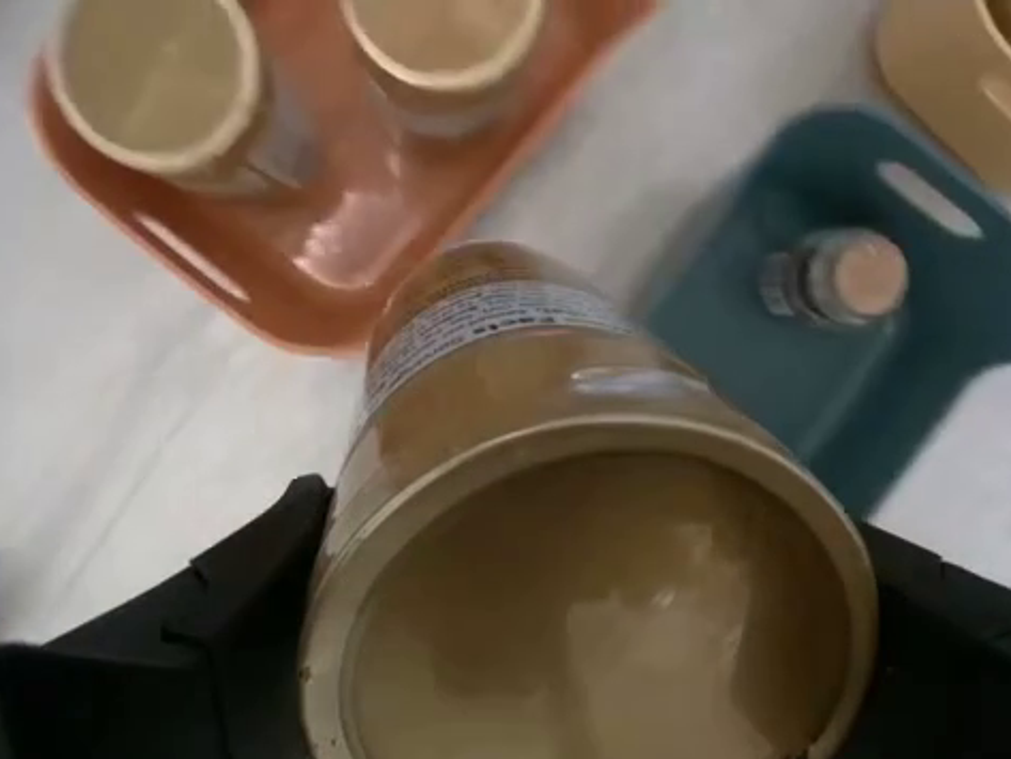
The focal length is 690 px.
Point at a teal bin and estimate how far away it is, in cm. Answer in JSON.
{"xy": [849, 392], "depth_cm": 33.4}
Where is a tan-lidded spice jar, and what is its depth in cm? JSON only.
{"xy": [447, 50], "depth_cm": 19.7}
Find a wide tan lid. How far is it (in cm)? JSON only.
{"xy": [608, 623], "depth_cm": 8.2}
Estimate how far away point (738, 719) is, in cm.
8.0
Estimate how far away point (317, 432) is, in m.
0.321
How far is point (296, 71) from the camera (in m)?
0.297
